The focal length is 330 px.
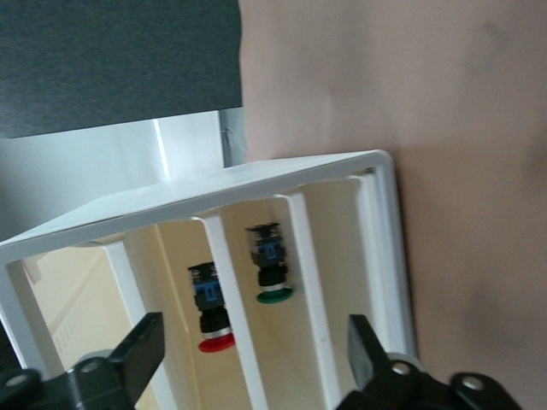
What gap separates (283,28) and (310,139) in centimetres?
15.0

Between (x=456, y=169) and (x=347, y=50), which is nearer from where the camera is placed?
(x=456, y=169)

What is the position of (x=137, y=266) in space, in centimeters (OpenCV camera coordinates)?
(-10.0, 4.2, 23.7)

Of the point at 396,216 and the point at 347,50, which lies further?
the point at 347,50

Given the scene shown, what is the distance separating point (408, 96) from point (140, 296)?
245 millimetres

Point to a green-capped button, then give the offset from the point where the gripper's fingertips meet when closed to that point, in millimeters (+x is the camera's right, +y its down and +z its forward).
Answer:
(271,272), offset (5, 2, 171)

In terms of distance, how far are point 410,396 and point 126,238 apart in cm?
20.2

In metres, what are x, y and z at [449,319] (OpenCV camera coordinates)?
(0.139, 0.089, 0.263)

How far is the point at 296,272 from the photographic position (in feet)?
1.007

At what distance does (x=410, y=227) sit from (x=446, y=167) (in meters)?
0.068

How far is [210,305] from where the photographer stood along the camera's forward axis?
0.951 feet

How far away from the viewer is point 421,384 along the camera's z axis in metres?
0.100

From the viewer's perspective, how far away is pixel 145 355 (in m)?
0.132

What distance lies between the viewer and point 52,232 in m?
0.204

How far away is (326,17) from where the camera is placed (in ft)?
1.088

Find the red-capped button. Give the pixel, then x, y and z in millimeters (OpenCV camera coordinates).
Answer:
[211,309], at (-58, 90, 294)

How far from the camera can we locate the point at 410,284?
30.1cm

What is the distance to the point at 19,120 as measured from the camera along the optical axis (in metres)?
2.273
